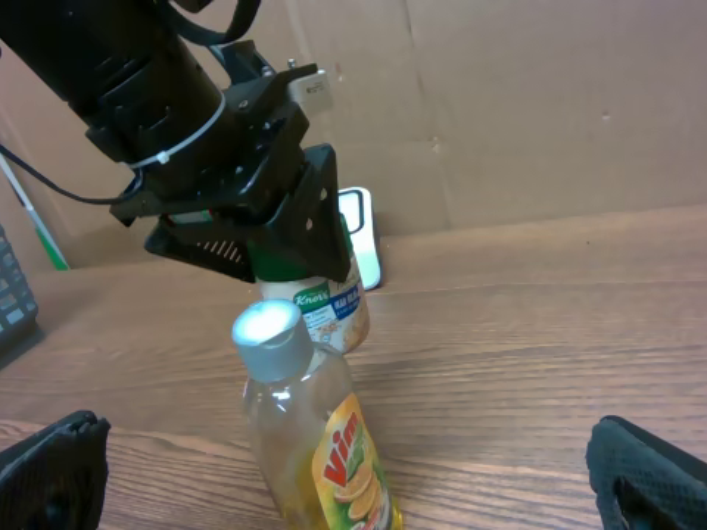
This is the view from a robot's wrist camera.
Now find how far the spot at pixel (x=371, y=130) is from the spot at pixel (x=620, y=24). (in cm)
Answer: 29.1cm.
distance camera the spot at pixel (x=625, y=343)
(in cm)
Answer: 36.0cm.
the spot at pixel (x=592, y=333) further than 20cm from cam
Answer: Yes.
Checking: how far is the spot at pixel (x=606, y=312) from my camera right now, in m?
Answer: 0.399m.
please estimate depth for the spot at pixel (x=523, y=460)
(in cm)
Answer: 29.4cm.
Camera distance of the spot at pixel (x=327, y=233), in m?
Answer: 0.266m.
